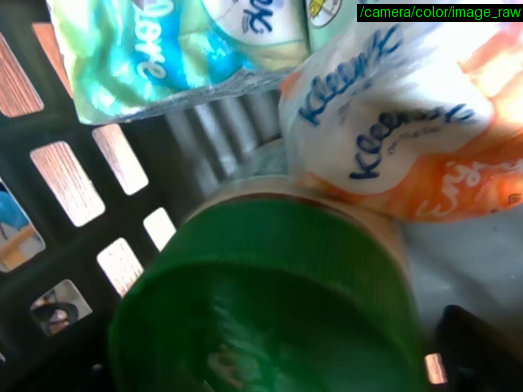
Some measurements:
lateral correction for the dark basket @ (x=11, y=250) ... left
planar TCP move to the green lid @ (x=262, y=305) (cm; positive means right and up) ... [0, 3]
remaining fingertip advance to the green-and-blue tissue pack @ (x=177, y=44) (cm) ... 4
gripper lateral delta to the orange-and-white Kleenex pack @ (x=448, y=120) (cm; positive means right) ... 3
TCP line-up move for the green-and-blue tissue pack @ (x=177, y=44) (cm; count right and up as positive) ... [-3, 7]
